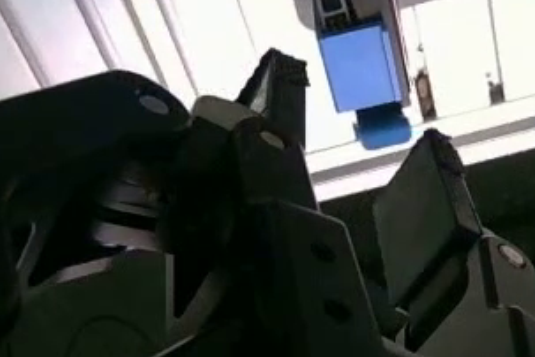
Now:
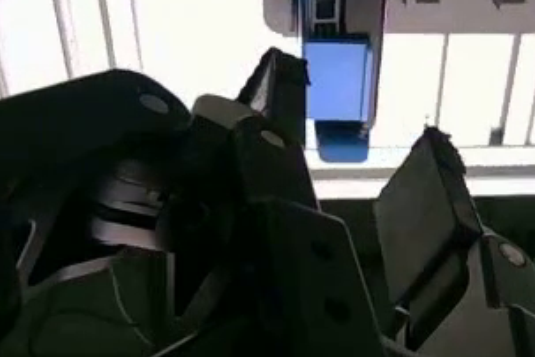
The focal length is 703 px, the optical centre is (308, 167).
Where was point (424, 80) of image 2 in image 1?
[477, 38]
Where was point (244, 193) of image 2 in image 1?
on the gripper
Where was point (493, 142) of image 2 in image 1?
out of view
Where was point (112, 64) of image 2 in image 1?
hidden
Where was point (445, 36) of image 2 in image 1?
out of view
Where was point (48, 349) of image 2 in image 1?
out of view
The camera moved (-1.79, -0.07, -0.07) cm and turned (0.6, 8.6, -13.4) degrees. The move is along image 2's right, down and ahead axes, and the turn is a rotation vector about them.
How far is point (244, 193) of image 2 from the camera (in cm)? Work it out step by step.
Match in image 1: it moves with the camera, so can't triangulate
Estimated depth ≈ 10.2 cm
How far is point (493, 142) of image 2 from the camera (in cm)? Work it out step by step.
Match in image 1: out of view, so can't triangulate
Estimated depth ≈ 41.9 cm
